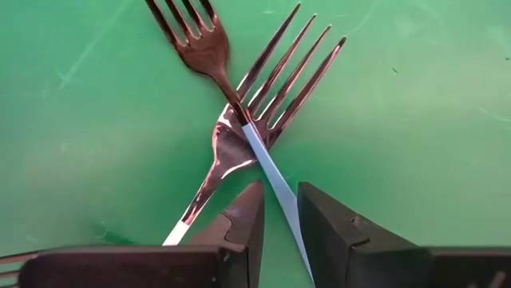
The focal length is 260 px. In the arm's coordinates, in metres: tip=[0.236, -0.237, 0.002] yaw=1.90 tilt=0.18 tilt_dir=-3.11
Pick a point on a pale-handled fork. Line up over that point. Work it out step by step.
Pale-handled fork: pixel (275, 184)
Where the gripper would land: (279, 185)
Offset right in the picture ≈ -0.002 m
Offset up in the picture ≈ 0.001 m
Picture right, in the arm's axes = (cos(yaw), sin(yaw)) = (cos(1.90), sin(1.90)) = (-0.323, 0.946)
Picture up, in the arm's axes = (-sin(yaw), cos(yaw)) = (-0.946, -0.323)
Move = offset right × picture right + offset up × picture up = -0.002 × (-0.323, 0.946) + 0.001 × (-0.946, -0.323) = (0.000, -0.002) m
Target = tip + move = (0.236, -0.237) + (0.000, -0.002) = (0.236, -0.239) m
Distance to move = √(0.000² + (-0.002)²) = 0.002 m
Lined up before moving (within 0.02 m)? 0.002 < 0.02, so yes
